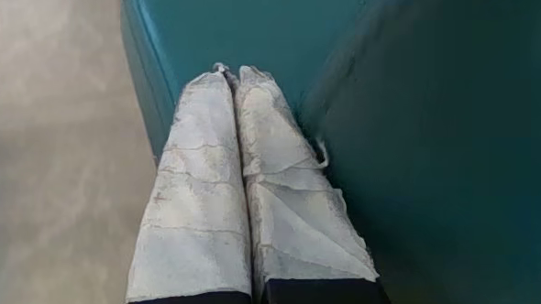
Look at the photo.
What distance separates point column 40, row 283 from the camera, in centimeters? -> About 89.8 centimeters from the camera.
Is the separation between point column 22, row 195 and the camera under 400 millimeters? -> no
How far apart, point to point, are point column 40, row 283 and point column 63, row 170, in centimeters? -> 24.4 centimeters
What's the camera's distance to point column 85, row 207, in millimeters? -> The depth is 1014 millimeters.
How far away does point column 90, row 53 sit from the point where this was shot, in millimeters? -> Looks like 1341 millimeters.
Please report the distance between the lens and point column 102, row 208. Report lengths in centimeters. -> Roughly 101.7 centimeters.
